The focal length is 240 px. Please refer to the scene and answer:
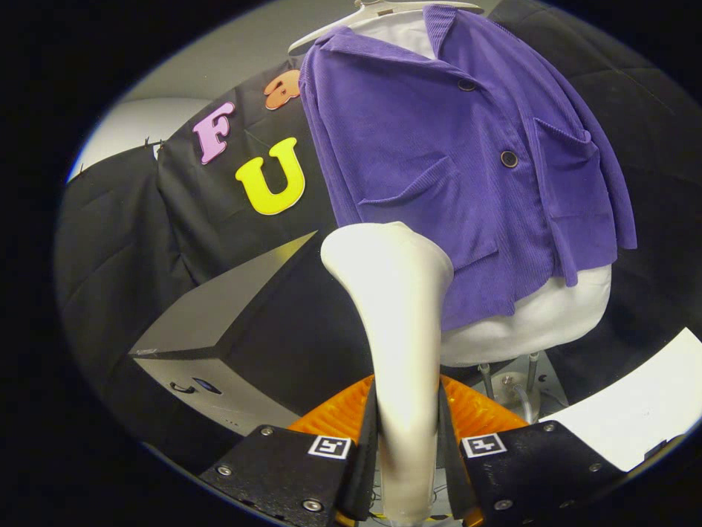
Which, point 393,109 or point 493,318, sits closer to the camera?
point 393,109

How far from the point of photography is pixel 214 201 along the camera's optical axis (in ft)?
3.084

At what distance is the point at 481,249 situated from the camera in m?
0.262

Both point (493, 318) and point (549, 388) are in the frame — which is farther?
point (549, 388)

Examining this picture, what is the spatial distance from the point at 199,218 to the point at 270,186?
0.408m

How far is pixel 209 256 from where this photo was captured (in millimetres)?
1006

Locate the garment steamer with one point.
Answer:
(399, 324)

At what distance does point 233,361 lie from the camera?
0.180 meters

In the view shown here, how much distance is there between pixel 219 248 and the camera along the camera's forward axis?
39.17 inches

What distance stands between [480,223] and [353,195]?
16.1cm

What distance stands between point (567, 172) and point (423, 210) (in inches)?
7.70

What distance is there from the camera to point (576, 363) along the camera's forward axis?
628 mm

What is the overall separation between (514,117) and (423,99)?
0.110 metres

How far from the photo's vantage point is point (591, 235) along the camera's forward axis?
7.91 inches

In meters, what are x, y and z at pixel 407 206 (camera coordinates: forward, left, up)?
(0.276, -0.064, 0.078)

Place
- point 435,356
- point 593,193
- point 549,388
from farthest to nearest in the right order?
point 549,388, point 593,193, point 435,356

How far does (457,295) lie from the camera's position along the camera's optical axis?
0.960ft

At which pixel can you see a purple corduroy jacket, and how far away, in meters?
(457, 146), 0.235 meters

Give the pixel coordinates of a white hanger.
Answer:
[376,11]

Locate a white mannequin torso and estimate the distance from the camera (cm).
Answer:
[539,317], 26.4 cm

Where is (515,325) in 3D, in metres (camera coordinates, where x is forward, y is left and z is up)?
(0.281, -0.232, -0.104)
